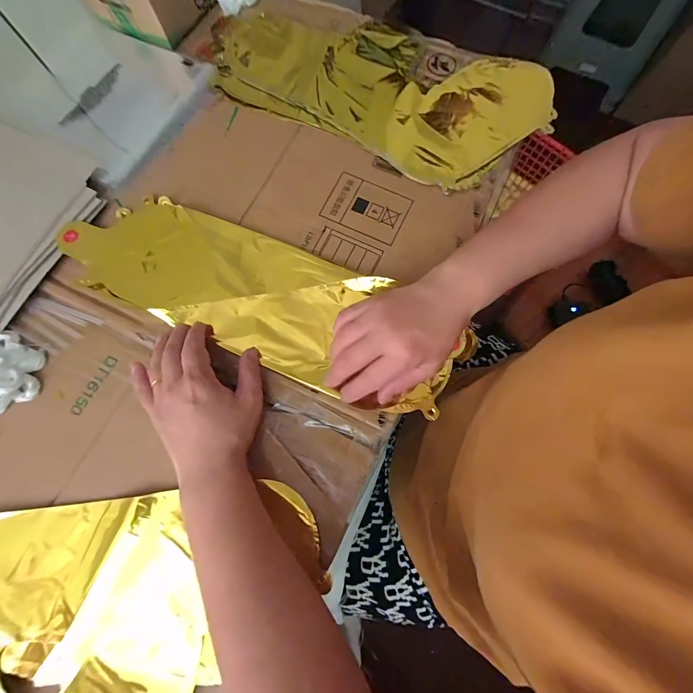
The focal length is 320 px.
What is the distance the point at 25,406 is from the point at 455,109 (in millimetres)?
578

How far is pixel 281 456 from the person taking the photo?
0.307 meters

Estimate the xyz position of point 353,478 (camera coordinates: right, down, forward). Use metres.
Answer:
(0.007, 0.126, 0.307)

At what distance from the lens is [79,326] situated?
13.42 inches

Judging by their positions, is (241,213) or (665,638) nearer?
(665,638)

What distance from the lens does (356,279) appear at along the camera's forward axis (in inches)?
12.88

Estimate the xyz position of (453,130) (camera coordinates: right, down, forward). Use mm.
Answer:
(130, -265, 393)

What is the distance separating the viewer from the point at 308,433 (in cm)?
31.4

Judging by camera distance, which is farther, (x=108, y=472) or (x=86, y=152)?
(x=86, y=152)

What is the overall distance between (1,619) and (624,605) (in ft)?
1.466

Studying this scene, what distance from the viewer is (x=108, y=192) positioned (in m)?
0.378

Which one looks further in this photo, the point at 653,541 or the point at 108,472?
the point at 108,472

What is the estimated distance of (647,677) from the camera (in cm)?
11.6

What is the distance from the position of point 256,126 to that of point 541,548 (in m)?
0.491

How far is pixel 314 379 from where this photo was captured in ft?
1.045

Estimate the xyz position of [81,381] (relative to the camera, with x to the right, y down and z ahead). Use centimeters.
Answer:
(-26.9, 3.6, 32.6)

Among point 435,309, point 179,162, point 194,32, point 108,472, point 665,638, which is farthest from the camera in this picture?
point 194,32

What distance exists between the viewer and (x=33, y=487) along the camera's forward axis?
0.301 m

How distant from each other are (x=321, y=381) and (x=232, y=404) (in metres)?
0.085

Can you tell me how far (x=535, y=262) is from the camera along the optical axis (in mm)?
286

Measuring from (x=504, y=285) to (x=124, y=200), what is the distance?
42.6 centimetres

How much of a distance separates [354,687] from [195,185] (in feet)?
1.587

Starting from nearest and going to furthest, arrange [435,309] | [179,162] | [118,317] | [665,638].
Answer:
[665,638]
[435,309]
[118,317]
[179,162]
